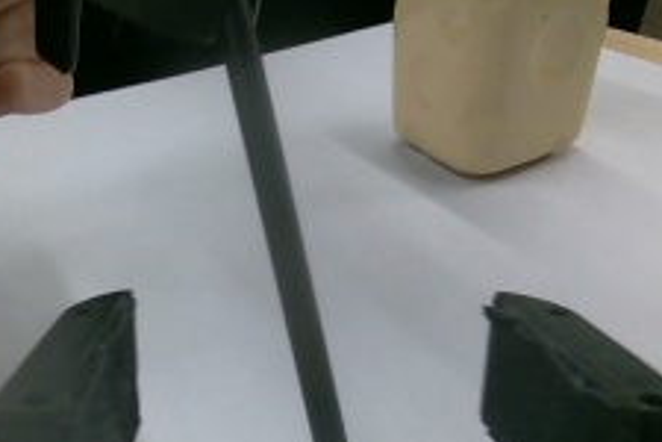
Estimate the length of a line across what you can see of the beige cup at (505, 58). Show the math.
True size ≈ 9.6 cm
Opposite edges: (395, 58), (598, 58)
Size in the image = 598 - 395 = 203 px
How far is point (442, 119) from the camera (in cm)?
31.9
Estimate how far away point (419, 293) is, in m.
0.262
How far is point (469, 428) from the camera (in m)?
0.204
